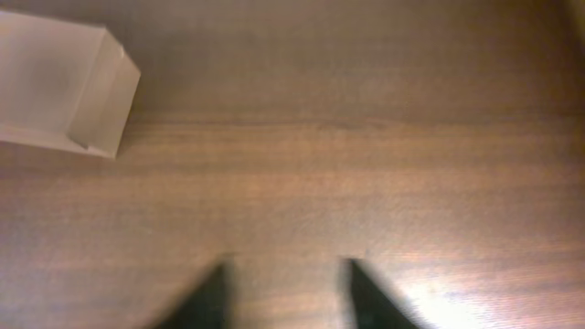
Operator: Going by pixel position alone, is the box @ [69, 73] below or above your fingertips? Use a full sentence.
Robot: The box @ [69, 73] appears above the fingertips in the image.
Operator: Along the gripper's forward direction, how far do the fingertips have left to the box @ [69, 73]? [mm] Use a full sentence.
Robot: Projected onto the approach axis, the distance from the fingertips to the box @ [69, 73] comes to 257 mm.
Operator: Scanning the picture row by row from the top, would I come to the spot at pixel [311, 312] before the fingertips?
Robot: No.
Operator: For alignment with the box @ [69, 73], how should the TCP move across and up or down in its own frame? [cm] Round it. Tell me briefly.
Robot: You'd move 24 cm left and 3 cm up.
